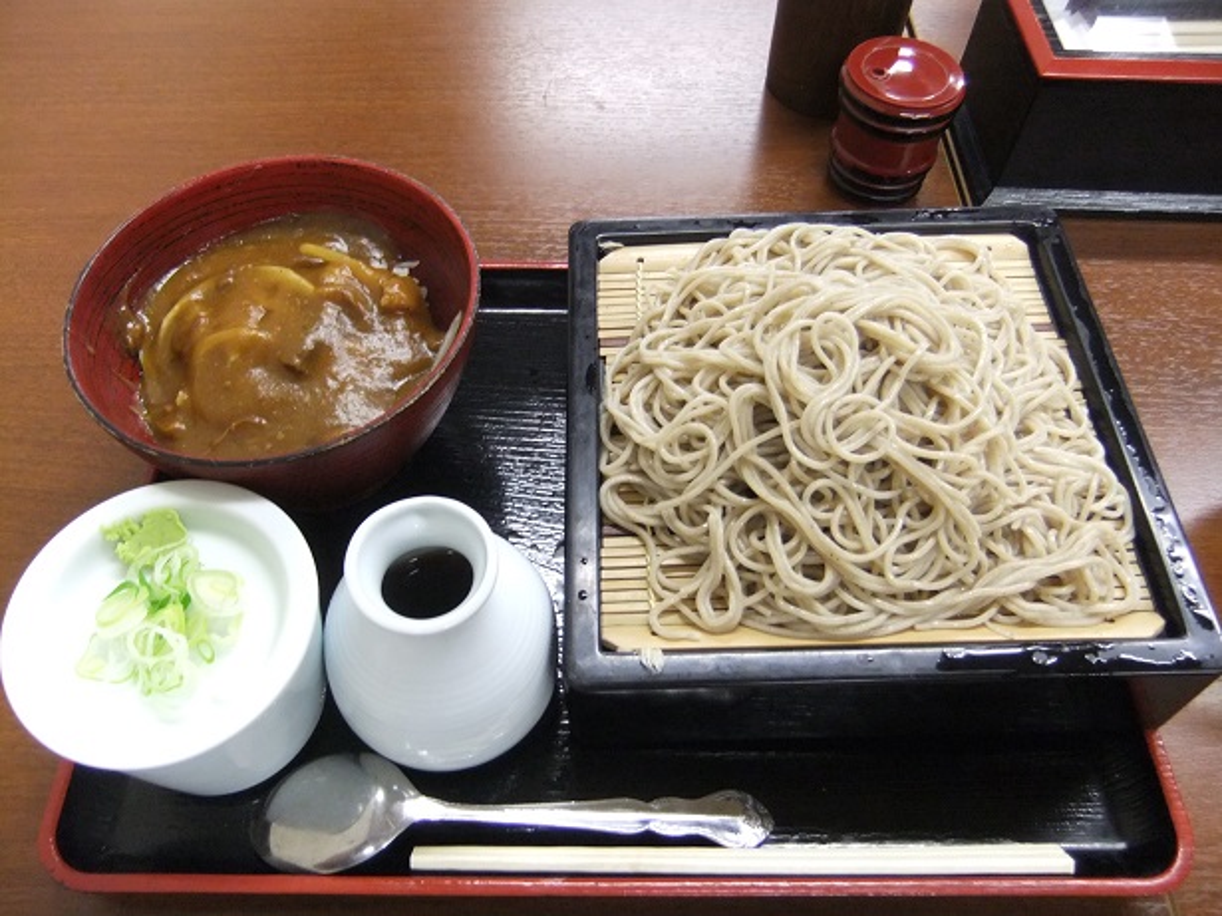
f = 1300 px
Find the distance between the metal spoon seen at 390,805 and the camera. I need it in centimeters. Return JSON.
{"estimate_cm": 38.1}
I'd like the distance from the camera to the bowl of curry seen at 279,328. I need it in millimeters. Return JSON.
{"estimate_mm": 413}
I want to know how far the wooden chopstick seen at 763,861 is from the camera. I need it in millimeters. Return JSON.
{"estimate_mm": 364}
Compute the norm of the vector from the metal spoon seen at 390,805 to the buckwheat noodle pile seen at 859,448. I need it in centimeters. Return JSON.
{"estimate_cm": 17.7}
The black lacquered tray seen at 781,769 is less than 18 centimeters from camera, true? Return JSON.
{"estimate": false}
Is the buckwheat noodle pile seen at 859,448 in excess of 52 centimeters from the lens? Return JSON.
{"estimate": false}
